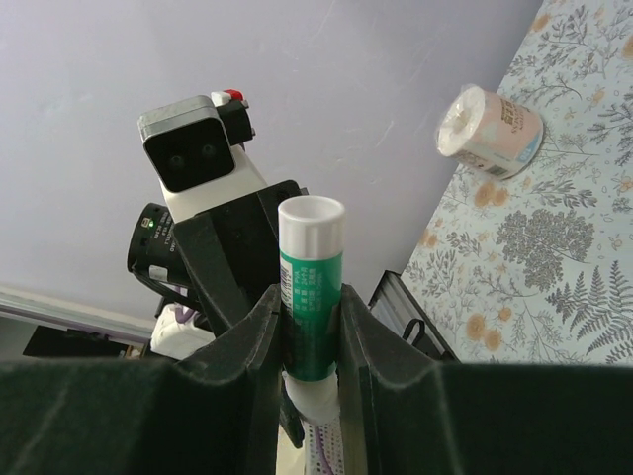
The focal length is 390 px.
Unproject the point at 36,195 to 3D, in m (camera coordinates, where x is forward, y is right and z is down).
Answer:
(0.713, -0.521, -0.086)

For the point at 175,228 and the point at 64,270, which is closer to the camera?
the point at 175,228

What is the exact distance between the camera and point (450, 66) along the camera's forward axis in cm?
71.4

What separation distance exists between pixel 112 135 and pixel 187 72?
0.18m

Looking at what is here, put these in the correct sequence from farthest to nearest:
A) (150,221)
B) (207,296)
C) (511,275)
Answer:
(511,275) > (150,221) > (207,296)

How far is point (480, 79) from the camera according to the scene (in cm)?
72.8

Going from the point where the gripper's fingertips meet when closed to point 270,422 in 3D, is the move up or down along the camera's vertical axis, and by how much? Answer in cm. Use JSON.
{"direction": "down", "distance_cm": 2.7}

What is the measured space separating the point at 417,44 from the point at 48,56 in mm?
629

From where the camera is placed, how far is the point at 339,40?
676mm

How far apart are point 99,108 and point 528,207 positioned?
2.336 ft

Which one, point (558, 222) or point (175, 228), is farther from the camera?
point (558, 222)

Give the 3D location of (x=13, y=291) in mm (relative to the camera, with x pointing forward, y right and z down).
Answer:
(771, -609, 100)

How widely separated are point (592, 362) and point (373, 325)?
1.319ft

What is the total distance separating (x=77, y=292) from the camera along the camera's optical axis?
791 mm

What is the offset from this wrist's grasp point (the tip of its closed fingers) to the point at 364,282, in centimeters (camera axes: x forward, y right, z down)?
(71.6, 10.7, 7.1)

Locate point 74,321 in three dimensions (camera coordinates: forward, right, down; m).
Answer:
(0.770, -0.484, 0.158)

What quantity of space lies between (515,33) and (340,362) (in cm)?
79.9

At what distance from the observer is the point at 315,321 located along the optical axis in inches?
4.73

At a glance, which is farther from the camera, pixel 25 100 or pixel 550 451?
pixel 25 100

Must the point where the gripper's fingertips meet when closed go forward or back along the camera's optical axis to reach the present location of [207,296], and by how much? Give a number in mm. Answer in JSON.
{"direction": "forward", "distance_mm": 39}

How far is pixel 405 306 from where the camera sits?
75.7 cm

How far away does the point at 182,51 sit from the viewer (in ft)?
2.15

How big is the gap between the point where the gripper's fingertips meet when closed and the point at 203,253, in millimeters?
75

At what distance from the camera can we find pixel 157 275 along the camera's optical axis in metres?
0.29

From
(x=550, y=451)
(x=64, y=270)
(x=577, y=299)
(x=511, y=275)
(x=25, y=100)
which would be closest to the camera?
(x=550, y=451)

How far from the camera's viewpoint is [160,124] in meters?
0.20

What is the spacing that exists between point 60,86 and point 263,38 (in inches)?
13.94
